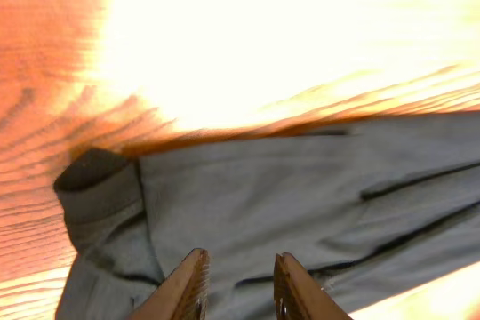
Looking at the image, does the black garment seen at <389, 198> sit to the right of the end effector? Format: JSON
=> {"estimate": true}
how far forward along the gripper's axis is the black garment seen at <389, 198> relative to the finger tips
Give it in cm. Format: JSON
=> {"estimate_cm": 16.3}
